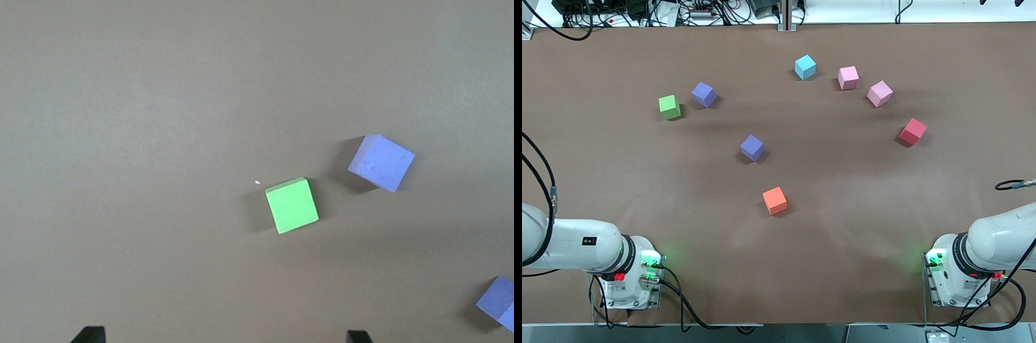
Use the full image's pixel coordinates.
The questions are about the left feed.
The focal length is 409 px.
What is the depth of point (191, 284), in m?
0.636
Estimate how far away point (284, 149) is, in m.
0.614
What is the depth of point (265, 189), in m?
0.620
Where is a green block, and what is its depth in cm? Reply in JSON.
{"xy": [291, 205], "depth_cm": 56.3}
